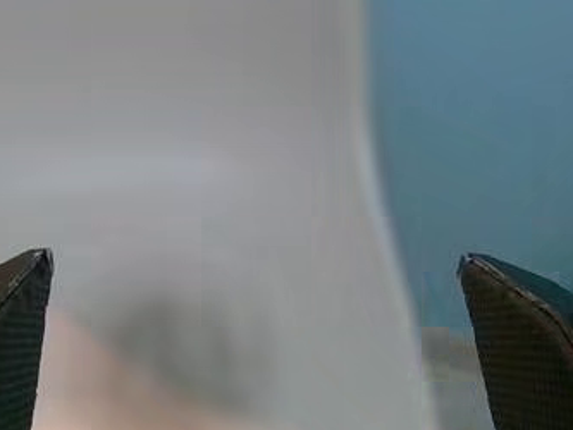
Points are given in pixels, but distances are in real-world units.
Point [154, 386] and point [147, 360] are 0.8 inches apart.
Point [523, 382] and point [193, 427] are 15.7 inches apart.
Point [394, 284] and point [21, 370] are 18.1 inches apart.
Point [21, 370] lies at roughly 3.6 inches from the camera.
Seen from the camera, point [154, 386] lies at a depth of 18.9 inches.
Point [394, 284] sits 21.1 inches from the camera.
